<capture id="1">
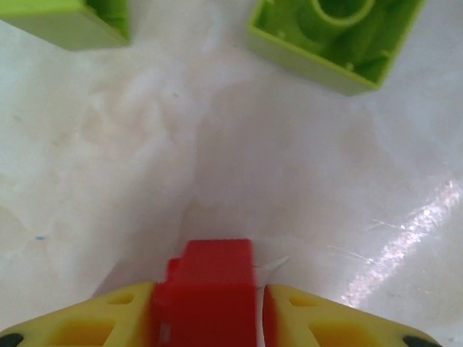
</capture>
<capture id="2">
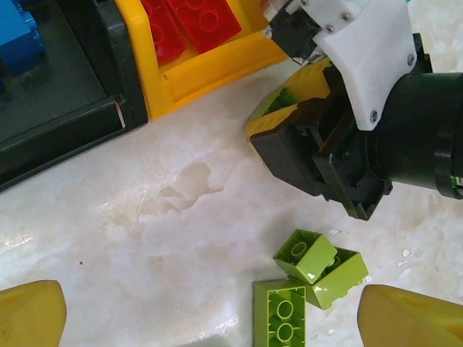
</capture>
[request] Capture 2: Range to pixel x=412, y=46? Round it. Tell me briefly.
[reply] The distance from the camera to pixel x=412, y=46 is 18 cm.
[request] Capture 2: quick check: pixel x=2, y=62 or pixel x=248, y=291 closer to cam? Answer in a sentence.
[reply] Looking at pixel x=2, y=62 and pixel x=248, y=291, the camera sits closer to pixel x=2, y=62.
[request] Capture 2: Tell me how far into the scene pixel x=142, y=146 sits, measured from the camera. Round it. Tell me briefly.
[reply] Pixel x=142, y=146 sits 23 cm from the camera.
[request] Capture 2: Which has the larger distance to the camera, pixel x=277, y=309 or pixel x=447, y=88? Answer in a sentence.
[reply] Comparing how far pixel x=277, y=309 and pixel x=447, y=88 are from the camera, the farther is pixel x=277, y=309.
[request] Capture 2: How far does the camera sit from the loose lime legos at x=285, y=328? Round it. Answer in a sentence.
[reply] The depth at the loose lime legos at x=285, y=328 is 25 cm.
